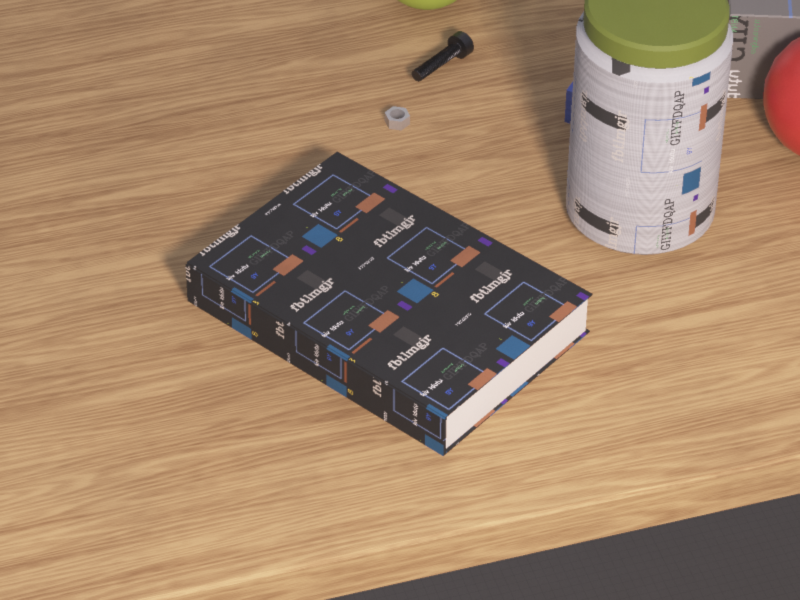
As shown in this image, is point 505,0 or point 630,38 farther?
point 505,0

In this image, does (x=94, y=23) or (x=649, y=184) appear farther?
(x=94, y=23)

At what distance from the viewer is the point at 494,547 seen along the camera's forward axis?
151.7cm

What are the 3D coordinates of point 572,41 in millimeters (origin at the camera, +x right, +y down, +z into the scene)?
(103, -154, 1796)

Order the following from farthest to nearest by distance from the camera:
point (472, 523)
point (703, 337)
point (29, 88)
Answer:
point (29, 88), point (703, 337), point (472, 523)

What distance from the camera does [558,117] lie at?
5.717ft

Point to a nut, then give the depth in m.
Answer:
(397, 114), 1.739 m

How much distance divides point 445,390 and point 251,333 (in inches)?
4.86

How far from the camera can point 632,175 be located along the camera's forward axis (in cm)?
161.0

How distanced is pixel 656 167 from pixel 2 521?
395mm

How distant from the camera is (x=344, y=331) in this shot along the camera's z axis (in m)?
1.567

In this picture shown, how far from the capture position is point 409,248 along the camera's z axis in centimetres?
161.6

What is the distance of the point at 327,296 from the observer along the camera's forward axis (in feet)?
5.207

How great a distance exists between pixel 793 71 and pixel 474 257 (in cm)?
21.8

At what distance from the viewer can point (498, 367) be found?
1.548m

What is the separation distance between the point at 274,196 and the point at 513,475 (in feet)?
0.826

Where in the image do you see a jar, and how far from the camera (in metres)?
(648, 121), 1.584 metres

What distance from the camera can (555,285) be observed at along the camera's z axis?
1.595 meters

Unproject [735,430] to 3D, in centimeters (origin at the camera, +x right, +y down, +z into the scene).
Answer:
(17.4, 6.8, 155.6)
